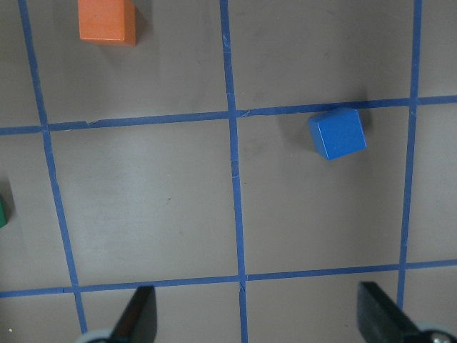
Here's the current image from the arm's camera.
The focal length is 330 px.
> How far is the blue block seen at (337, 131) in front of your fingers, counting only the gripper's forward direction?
9.3 in
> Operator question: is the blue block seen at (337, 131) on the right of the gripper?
Yes
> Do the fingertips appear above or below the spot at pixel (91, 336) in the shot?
Above
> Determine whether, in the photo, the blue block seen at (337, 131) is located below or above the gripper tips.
Above
